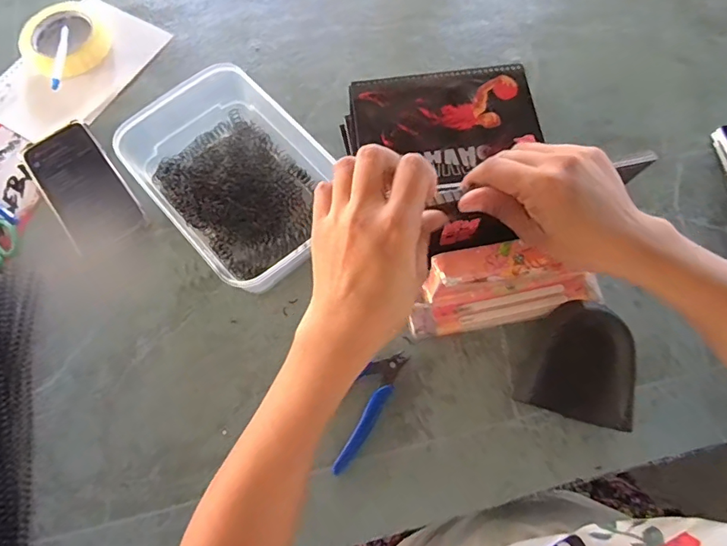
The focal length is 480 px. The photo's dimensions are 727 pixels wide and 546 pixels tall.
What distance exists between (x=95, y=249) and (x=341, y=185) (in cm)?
35.8

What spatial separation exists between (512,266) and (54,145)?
1.750 feet

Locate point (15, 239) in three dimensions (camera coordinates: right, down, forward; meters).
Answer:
(-0.379, -0.037, 0.518)

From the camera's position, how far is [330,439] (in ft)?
1.441

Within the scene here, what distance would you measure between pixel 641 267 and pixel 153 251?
44.9cm

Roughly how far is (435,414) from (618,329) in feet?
0.605

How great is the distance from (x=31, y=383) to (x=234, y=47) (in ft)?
1.476

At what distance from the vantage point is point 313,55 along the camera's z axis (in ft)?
1.985

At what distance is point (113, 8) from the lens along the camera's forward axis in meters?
0.629

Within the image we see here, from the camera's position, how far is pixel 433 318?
45.8cm

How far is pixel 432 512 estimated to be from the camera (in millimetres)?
424

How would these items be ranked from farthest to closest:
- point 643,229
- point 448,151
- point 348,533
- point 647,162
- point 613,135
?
point 613,135, point 448,151, point 348,533, point 647,162, point 643,229

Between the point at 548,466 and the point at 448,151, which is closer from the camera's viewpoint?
the point at 548,466

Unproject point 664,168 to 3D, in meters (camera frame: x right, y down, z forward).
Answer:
(0.335, -0.117, 0.529)

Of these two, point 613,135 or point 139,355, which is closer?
point 139,355

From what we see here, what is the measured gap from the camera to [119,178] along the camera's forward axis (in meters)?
0.535

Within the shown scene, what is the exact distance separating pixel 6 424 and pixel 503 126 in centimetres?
57.5

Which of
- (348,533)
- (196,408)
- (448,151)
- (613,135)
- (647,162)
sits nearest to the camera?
(647,162)

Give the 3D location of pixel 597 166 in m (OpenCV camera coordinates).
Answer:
(0.145, -0.066, 0.295)

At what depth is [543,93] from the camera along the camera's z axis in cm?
57.1

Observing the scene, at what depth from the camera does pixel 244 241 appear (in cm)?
49.6

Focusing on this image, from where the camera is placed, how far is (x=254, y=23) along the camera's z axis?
61.8 centimetres
